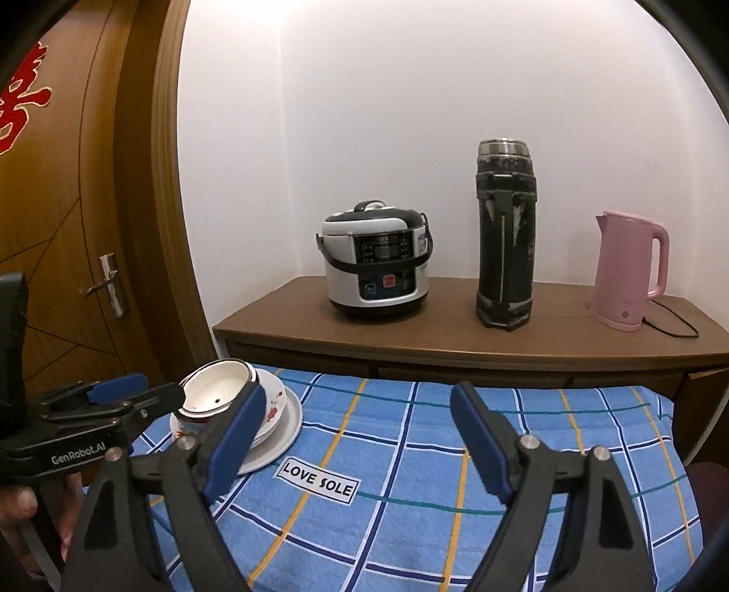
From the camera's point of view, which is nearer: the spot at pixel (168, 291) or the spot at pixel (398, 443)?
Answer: the spot at pixel (398, 443)
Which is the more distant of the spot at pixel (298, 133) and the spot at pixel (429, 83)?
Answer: the spot at pixel (298, 133)
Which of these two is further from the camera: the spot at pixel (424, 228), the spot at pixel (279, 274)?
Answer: the spot at pixel (279, 274)
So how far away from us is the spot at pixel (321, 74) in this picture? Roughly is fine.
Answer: 620 mm
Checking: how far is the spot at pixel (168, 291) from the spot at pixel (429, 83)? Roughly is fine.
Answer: 819 mm
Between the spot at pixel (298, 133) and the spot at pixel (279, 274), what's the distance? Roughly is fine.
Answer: 453 mm
